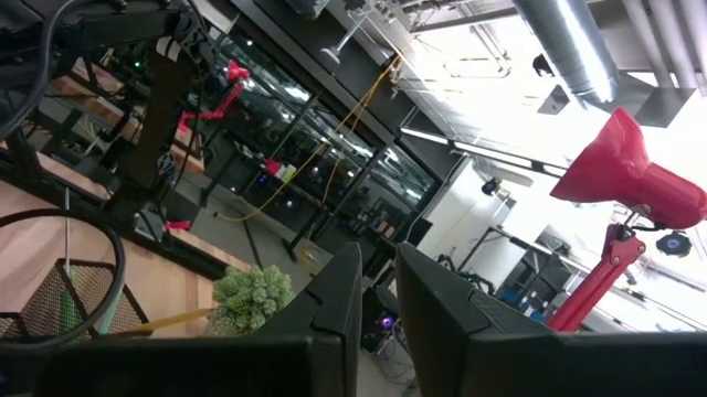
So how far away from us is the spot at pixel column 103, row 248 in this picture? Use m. 0.581
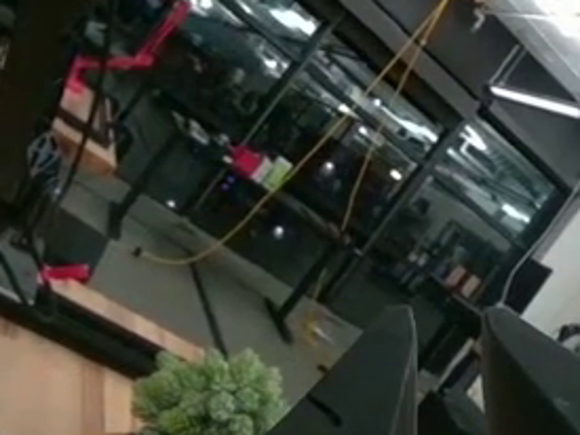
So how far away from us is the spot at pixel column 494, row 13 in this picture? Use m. 4.680
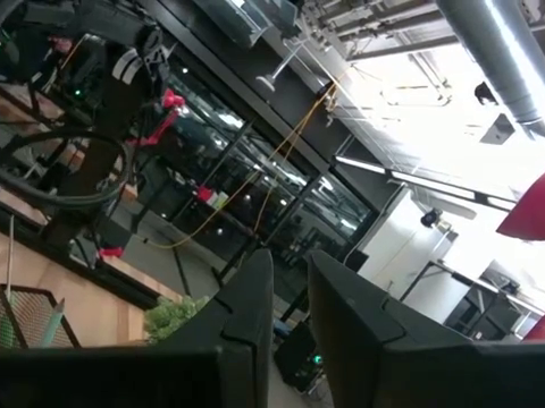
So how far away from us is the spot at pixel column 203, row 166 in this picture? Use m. 4.411
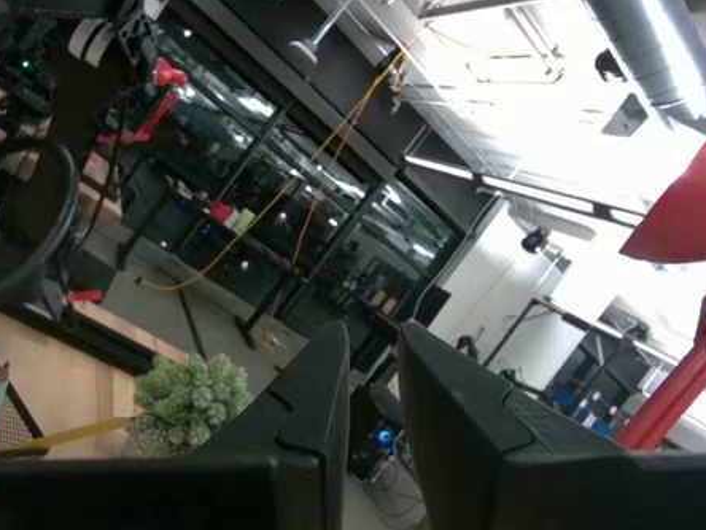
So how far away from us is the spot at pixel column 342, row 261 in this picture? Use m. 4.811
